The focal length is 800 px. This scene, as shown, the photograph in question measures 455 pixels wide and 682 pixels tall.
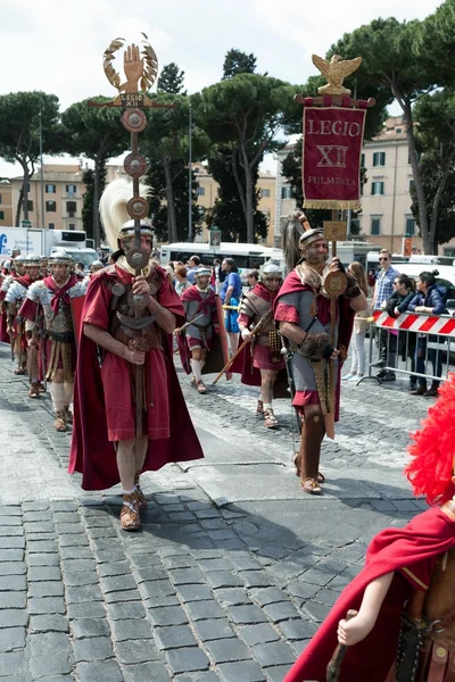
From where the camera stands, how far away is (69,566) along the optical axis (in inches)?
162

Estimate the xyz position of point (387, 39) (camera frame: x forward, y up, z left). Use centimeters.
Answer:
(3241, 1230, -651)

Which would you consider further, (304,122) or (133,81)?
(304,122)

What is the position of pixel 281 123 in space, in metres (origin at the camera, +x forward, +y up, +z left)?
(44.78, 12.25, -3.04)

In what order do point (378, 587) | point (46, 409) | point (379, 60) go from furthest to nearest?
point (379, 60) > point (46, 409) > point (378, 587)

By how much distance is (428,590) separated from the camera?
2.39 meters

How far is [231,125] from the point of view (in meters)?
45.3

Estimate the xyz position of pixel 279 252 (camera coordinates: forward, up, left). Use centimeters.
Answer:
(3281, 363, -213)

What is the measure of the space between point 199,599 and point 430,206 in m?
49.4

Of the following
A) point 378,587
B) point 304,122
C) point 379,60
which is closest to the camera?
point 378,587

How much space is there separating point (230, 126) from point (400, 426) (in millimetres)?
39579

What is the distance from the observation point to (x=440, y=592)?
2375 mm

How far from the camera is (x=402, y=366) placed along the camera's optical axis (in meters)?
11.5

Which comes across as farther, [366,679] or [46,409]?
[46,409]

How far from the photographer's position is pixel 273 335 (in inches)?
326

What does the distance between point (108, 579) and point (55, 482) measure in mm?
1692

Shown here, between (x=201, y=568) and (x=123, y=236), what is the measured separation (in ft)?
6.68

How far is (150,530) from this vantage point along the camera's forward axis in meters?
4.69

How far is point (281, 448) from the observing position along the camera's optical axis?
7176mm

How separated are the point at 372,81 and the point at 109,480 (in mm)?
31034

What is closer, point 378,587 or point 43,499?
point 378,587

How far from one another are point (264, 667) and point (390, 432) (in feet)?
16.4

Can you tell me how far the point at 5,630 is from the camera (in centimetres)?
342
